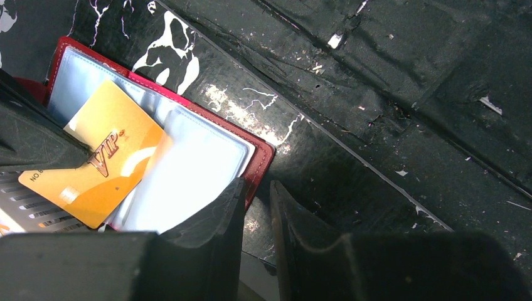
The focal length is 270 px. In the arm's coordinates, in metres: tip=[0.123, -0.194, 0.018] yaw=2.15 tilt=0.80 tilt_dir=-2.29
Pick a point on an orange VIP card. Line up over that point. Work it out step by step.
Orange VIP card: at (111, 125)
Going straight down, the gripper lands at: (257, 184)
Gap right in the image ~ -0.088 m
Gap up in the image ~ 0.033 m
Image right, in the arm's axes = (cos(yaw), sin(yaw)) = (cos(2.15), sin(2.15)) = (-0.547, 0.837)
Image up, in the arm's axes = (-sin(yaw), cos(yaw)) = (-0.837, -0.547)
Move = gap right * image right + gap up * image up = -0.088 * (-0.547, 0.837) + 0.033 * (-0.837, -0.547) = (0.021, -0.092) m
Target = tip + move = (0.123, -0.194) + (0.021, -0.092) = (0.144, -0.286) m
Length of the move = sqrt(0.021**2 + (-0.092)**2) = 0.094 m
Lined up before moving (within 0.02 m)? 0.094 >= 0.02, so no
